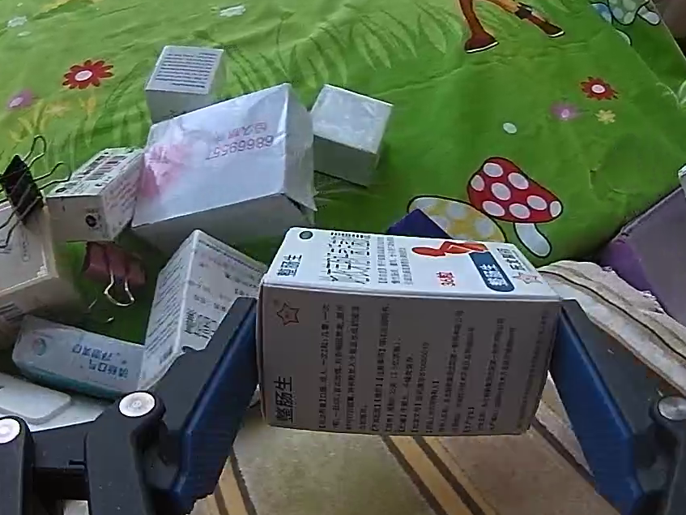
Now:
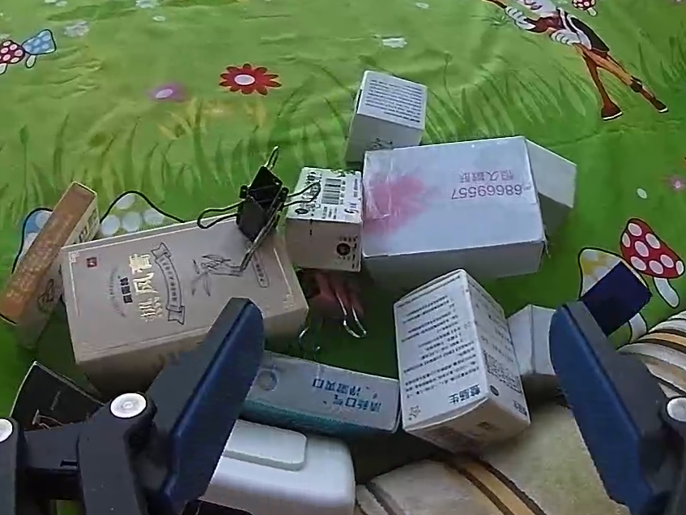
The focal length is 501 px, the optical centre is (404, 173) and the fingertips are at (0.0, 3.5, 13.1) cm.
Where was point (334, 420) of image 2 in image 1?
[86, 383]
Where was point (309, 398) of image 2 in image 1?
[69, 363]
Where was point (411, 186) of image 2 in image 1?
[179, 153]
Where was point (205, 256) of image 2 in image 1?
out of view
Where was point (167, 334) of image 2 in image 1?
out of view
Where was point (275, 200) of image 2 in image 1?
[19, 183]
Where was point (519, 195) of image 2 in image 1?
[269, 147]
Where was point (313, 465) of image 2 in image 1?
[56, 420]
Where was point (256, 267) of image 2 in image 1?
[22, 244]
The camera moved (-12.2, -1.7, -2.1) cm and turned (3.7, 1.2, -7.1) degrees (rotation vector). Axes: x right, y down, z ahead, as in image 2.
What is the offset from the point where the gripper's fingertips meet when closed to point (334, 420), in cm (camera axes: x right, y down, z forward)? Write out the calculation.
In image 1: (86, 383)
Lens distortion: too large to triangulate
Estimated depth: about 18.2 cm
Right of the camera: about -2.8 cm
Down from the camera: about 9.9 cm
From the fingertips = (right, down, depth) - fingertips = (-2.8, 9.9, 18.2) - (0.0, 3.5, 13.1) = (-2.8, 6.4, 5.1) cm
Is that point where the fingertips would close? no
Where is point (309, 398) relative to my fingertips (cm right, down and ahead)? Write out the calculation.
In image 1: (69, 363)
Lens distortion: too large to triangulate
Estimated depth: about 18.4 cm
Right of the camera: about -3.8 cm
Down from the camera: about 9.0 cm
From the fingertips = (right, down, depth) - fingertips = (-3.8, 9.0, 18.4) - (0.0, 3.5, 13.1) = (-3.8, 5.5, 5.3) cm
Is that point where the fingertips would close? no
